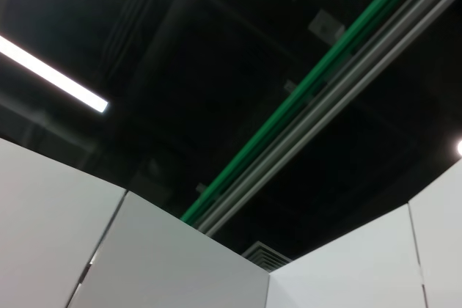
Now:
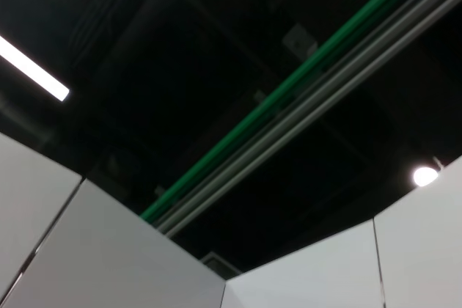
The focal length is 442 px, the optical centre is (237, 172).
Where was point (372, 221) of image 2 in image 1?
[407, 205]
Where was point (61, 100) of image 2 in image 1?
[101, 111]
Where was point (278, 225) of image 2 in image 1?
[321, 211]
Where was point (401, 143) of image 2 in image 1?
[440, 116]
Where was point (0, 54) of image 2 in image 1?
[40, 75]
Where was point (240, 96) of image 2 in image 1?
[270, 87]
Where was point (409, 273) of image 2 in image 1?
[446, 255]
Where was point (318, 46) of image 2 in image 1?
[345, 29]
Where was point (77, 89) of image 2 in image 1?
[114, 99]
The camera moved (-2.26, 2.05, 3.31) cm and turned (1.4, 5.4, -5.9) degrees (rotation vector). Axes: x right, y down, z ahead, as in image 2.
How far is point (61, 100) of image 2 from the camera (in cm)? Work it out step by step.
Same point in image 1: (101, 111)
Lens distortion: small
Corrected for the turn = (101, 111) rotated by (-1.4, -5.4, 5.9) degrees = (61, 104)
Disparity in y = 104 - 100 = 4 px, too small to triangulate
Estimated depth ≈ 256.1 cm
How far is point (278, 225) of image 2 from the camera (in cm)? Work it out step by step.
Same point in image 1: (321, 211)
Lens distortion: small
Corrected for the turn = (321, 211) rotated by (-1.4, -5.4, 5.9) degrees = (274, 228)
Disparity in x = 274 - 278 = -4 px, too small to triangulate
Estimated depth ≈ 288.9 cm
